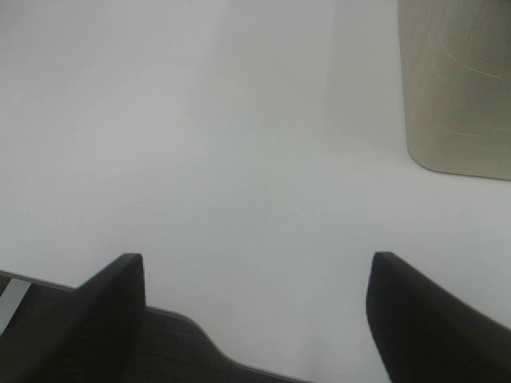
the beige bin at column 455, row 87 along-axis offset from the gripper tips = 224 mm
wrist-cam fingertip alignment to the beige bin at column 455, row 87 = Right: 165 mm; up: 25 mm
